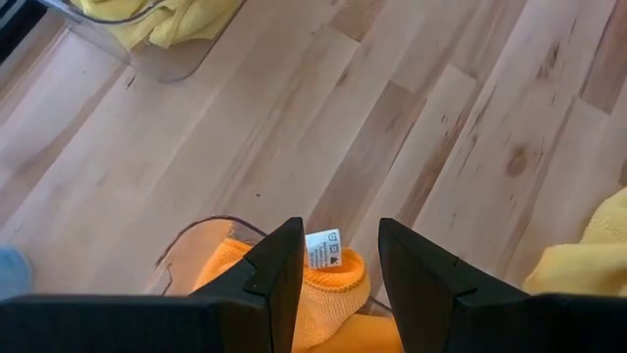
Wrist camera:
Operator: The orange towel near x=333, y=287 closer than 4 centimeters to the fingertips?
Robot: No.
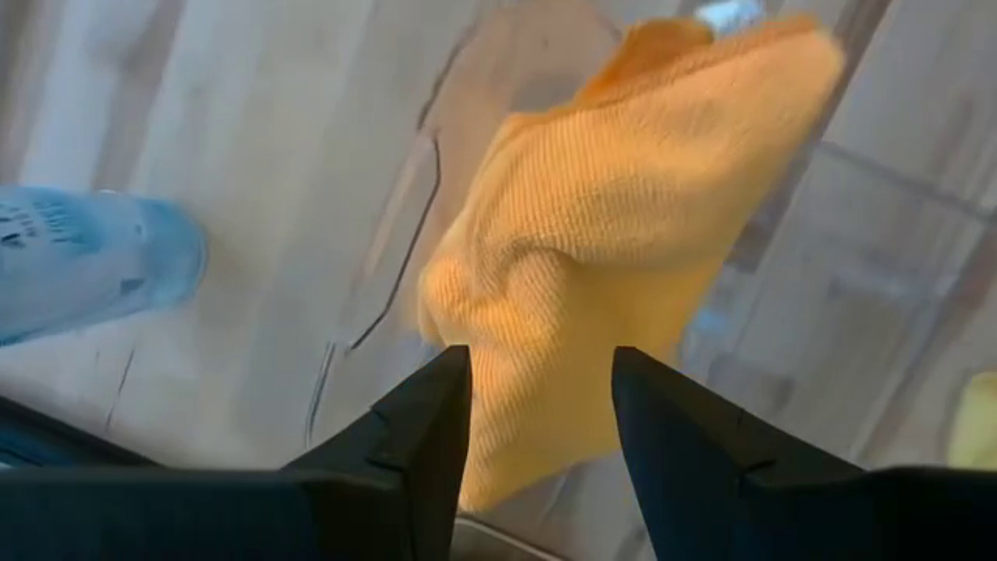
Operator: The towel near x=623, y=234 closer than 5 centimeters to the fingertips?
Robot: No.
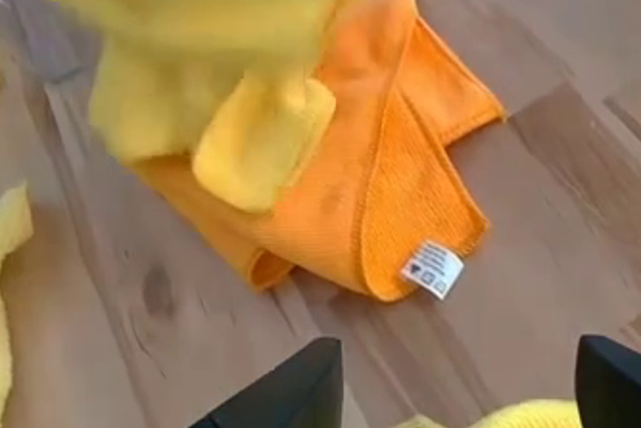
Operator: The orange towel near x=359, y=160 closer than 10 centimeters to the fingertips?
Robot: No.
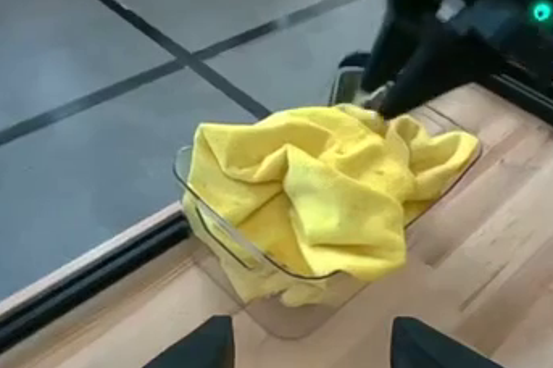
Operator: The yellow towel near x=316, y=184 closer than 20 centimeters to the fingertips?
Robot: No.
